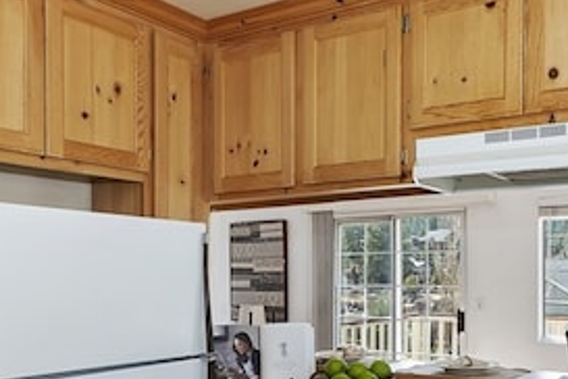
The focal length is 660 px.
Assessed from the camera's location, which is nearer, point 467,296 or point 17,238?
point 17,238

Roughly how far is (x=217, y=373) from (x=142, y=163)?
871mm

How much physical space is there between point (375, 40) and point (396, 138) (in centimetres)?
38

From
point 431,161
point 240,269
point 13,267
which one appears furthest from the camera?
point 240,269

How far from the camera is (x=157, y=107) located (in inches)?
110

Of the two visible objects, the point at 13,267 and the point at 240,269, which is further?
the point at 240,269

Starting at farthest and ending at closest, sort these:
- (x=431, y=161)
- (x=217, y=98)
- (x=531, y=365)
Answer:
(x=531, y=365) → (x=217, y=98) → (x=431, y=161)

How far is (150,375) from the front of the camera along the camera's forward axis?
203 centimetres

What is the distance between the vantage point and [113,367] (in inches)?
76.3

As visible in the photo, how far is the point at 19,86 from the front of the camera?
2345 millimetres

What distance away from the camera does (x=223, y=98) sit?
291cm

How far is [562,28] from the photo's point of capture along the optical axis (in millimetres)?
2040

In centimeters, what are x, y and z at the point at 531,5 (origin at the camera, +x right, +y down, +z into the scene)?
(80, -59, 211)

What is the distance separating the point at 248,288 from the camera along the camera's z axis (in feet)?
21.4

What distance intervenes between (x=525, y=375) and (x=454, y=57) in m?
1.18

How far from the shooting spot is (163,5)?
280cm

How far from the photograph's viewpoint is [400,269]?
5.79 metres

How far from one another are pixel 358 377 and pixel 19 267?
117 cm

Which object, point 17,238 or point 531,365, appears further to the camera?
point 531,365

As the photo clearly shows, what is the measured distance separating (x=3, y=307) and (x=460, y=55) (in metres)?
1.57

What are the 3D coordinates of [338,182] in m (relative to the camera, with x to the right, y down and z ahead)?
(0.21, -0.02, 2.49)

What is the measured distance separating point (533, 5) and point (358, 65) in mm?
659

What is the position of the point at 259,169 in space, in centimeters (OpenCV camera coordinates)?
(-9, -7, 274)
